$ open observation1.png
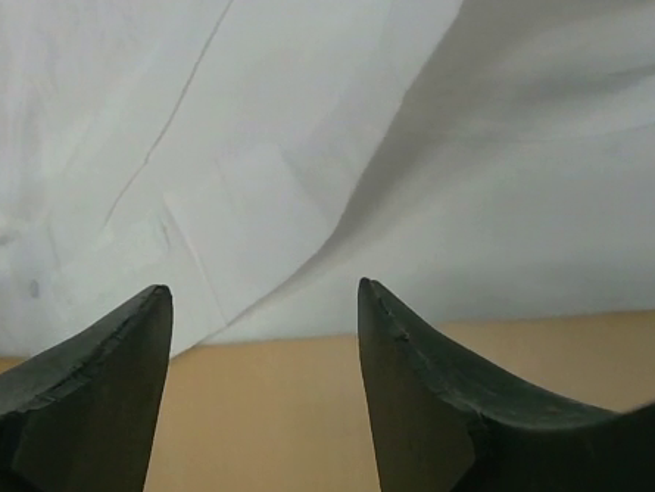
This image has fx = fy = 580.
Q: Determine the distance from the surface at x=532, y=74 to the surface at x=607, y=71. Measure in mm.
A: approximately 22 millimeters
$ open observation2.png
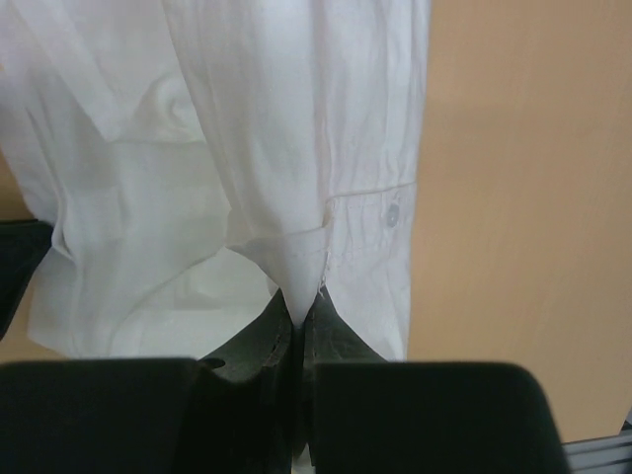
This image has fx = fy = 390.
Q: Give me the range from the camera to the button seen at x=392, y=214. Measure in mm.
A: approximately 293 millimeters
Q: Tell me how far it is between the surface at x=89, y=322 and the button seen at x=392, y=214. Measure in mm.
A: approximately 220 millimeters
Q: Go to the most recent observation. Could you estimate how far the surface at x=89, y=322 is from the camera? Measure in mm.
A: approximately 250 millimeters
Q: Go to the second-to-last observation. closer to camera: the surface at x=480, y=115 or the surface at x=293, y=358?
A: the surface at x=480, y=115
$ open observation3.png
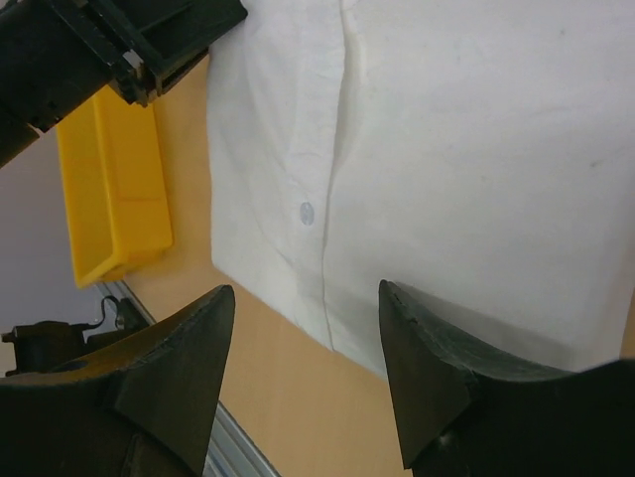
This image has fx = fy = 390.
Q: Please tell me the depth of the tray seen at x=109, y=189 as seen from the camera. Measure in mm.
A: approximately 375 millimeters
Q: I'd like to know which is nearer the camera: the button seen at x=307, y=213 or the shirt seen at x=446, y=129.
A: the shirt
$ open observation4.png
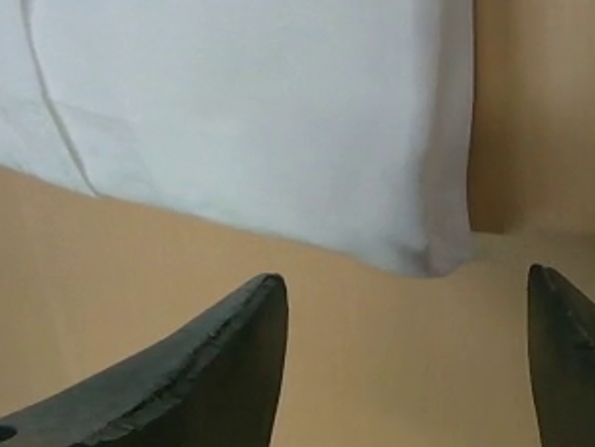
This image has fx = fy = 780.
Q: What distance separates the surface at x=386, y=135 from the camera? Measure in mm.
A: approximately 159 millimeters
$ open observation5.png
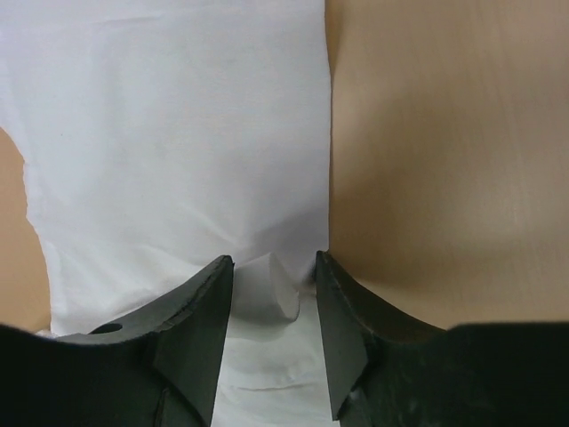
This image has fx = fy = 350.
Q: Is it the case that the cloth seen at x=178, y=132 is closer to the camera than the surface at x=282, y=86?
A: nope
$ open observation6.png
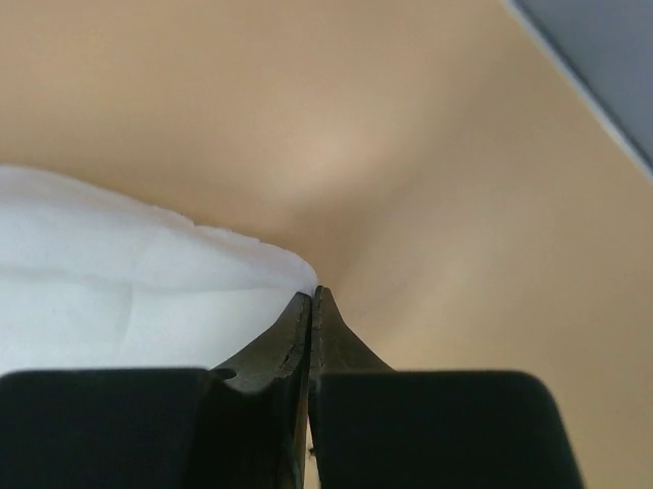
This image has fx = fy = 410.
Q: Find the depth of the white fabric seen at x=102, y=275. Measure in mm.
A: approximately 176 millimeters
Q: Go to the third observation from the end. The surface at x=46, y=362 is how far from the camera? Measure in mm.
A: approximately 334 millimeters
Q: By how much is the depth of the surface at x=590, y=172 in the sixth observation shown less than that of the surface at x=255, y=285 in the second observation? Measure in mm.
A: 63 millimeters
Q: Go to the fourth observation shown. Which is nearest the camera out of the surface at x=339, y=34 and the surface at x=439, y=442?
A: the surface at x=339, y=34
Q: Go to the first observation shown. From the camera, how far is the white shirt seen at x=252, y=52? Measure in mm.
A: approximately 249 millimeters
